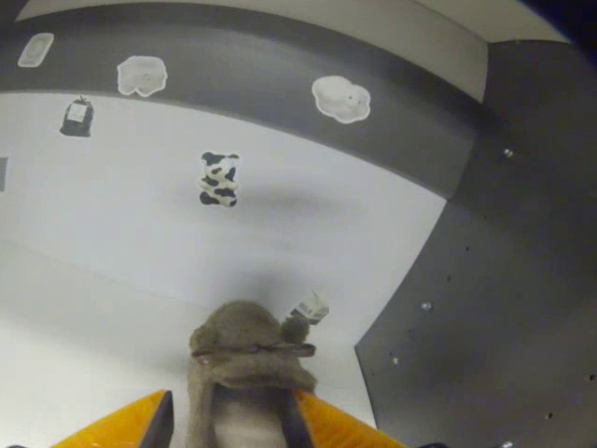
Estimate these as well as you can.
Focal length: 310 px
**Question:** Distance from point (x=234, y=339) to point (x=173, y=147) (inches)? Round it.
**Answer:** 7

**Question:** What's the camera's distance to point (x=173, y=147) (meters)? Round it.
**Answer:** 0.22

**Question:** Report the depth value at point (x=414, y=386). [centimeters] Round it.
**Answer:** 20

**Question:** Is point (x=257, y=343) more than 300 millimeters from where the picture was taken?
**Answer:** No.

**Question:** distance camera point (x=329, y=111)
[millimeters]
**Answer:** 225

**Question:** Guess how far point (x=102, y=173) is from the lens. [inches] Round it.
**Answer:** 9

